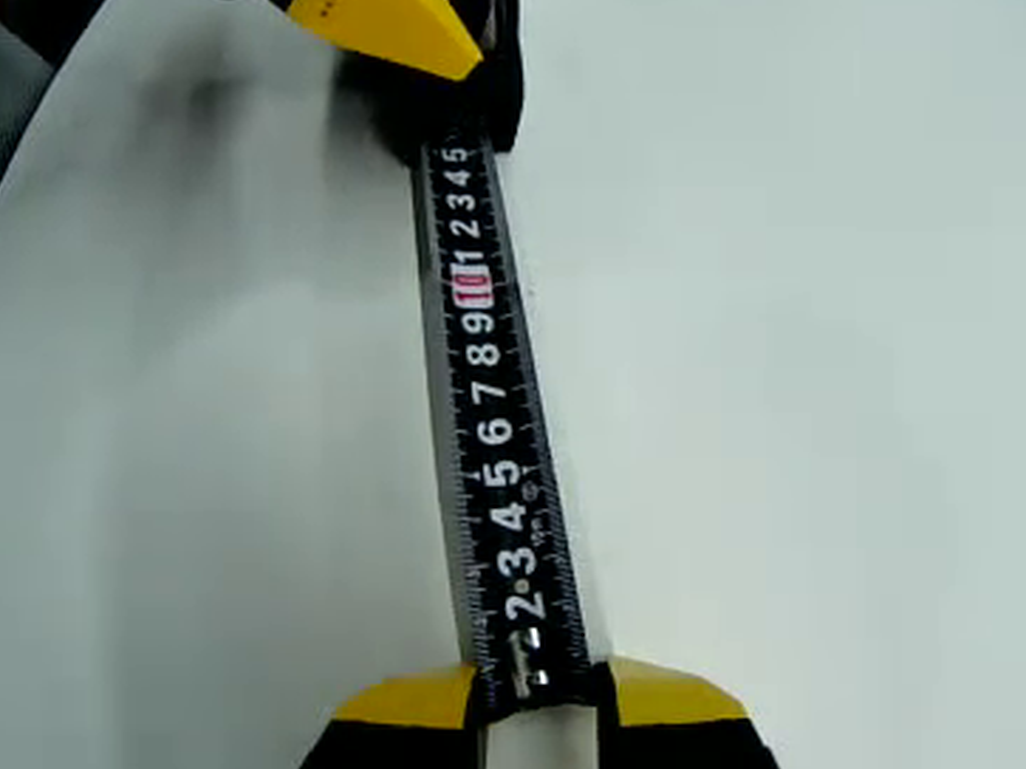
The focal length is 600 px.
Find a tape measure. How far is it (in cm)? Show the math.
Location: (498, 482)
Opposite edges: (436, 429), (541, 409)
Span in the image = √((541 − 436)² + (429 − 409)²) = 107 px
Physical span ≈ 2.4 cm
Depth = focal length × physical span / span in the image = 600 × 2.4 / 107 = 13.5 cm
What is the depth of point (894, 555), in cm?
13.3
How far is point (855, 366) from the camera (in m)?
0.15
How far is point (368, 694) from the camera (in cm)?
8.8
